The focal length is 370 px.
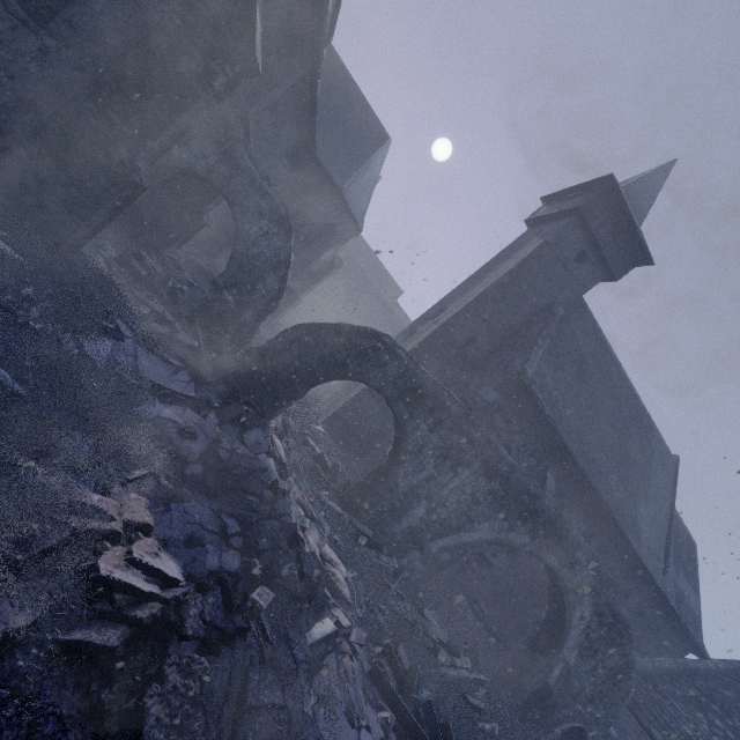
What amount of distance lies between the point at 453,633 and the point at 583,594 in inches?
154

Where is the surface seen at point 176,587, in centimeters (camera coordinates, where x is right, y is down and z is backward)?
(-173, 195, -331)

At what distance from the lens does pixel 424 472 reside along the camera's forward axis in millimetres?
9430

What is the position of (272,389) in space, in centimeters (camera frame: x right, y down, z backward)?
(-229, 45, -869)

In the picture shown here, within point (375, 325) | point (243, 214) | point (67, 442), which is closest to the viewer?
point (67, 442)

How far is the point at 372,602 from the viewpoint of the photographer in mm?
7484

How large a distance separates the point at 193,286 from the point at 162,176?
11.0 ft

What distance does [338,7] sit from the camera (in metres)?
10.1

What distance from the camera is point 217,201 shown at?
10.6m

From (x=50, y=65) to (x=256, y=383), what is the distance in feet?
19.7

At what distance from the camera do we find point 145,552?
11.0 feet

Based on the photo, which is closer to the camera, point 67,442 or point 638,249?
point 67,442

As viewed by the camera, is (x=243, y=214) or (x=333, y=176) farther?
(x=333, y=176)

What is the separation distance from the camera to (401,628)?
24.1 feet

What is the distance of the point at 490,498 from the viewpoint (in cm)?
981

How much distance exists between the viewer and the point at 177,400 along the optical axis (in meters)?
6.39

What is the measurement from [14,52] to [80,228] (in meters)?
2.29

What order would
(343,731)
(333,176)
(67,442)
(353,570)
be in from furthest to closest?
(333,176), (353,570), (343,731), (67,442)

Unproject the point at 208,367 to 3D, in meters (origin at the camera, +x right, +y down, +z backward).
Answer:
(-3.69, -0.07, -8.45)

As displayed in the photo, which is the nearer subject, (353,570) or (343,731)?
(343,731)

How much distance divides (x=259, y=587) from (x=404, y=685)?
3.71 metres

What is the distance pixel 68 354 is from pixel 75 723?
381 centimetres

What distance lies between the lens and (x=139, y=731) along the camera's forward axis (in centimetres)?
228
